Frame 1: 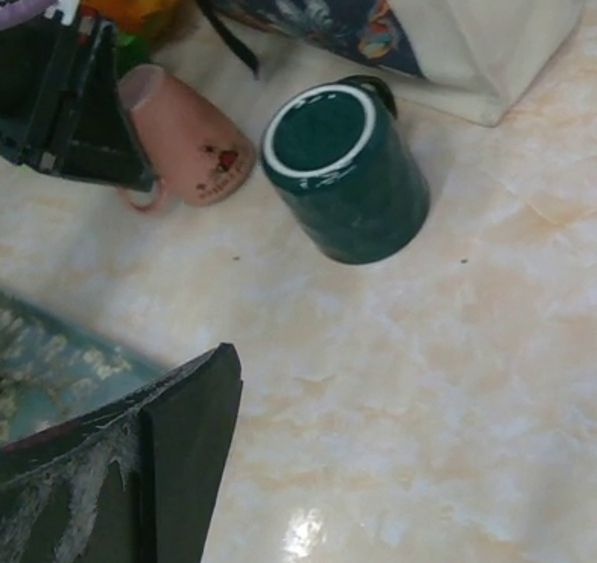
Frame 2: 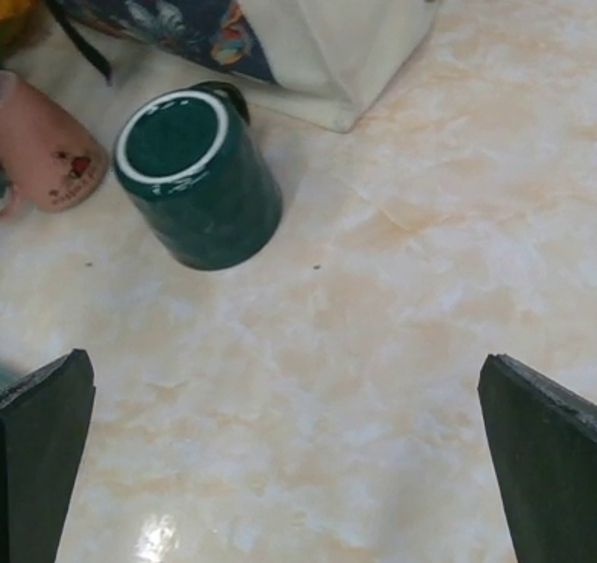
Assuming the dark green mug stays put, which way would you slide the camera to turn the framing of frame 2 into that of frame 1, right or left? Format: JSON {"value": "left"}
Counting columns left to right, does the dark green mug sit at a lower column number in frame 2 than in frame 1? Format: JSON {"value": "yes"}
